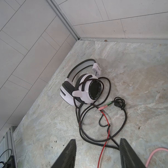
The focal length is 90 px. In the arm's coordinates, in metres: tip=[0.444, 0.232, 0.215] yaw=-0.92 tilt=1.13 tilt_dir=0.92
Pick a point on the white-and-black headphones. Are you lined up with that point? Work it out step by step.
White-and-black headphones: pixel (82, 90)
Spot straight below the gripper: (134, 152)
Gap right in the picture ≈ -0.106 m
Gap up in the picture ≈ 0.156 m
Picture right, in the arm's axes = (cos(yaw), sin(yaw)) = (cos(-0.92), sin(-0.92)) = (0.606, -0.796)
Picture up, in the arm's axes = (-sin(yaw), cos(yaw)) = (0.796, 0.606)
Move = gap right * picture right + gap up * picture up = -0.106 * (0.606, -0.796) + 0.156 * (0.796, 0.606) = (0.060, 0.179) m
Target = tip + move = (0.444, 0.232) + (0.060, 0.179) = (0.504, 0.411) m
Distance to move = sqrt(0.060^2 + 0.179^2) = 0.189 m
Lined up (within 0.02 m)? 0.189 >= 0.02, so no
